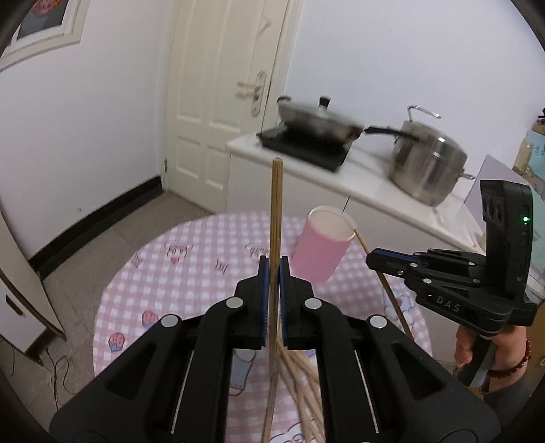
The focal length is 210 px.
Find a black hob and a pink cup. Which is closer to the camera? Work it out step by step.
Black hob: pixel (328, 156), depth: about 59.4 cm
Pink cup: pixel (326, 237), depth: about 29.1 cm
Comparison: 29.1 < 59.4
Closer: pink cup
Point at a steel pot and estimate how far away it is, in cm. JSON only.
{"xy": [318, 122], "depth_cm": 58.1}
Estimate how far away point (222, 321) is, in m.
0.066
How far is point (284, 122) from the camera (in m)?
0.668
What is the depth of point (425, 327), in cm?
27.8
